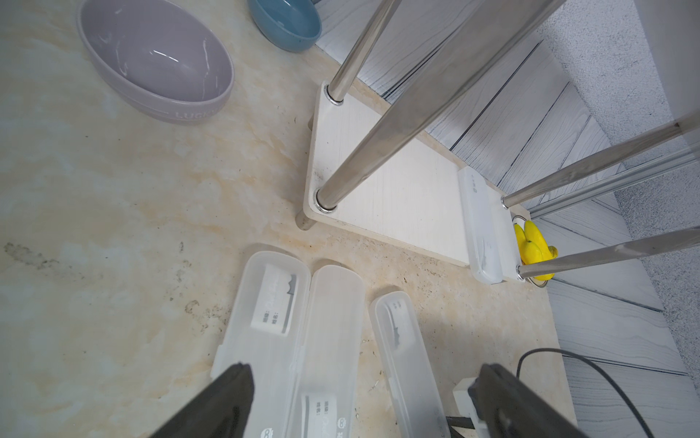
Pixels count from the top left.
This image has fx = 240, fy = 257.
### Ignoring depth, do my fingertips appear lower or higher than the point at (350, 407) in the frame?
higher

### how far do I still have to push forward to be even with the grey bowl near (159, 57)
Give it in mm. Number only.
248

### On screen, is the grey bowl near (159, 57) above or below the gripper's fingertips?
above

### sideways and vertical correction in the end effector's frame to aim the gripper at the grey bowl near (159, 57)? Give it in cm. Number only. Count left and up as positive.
(21.2, 12.6)

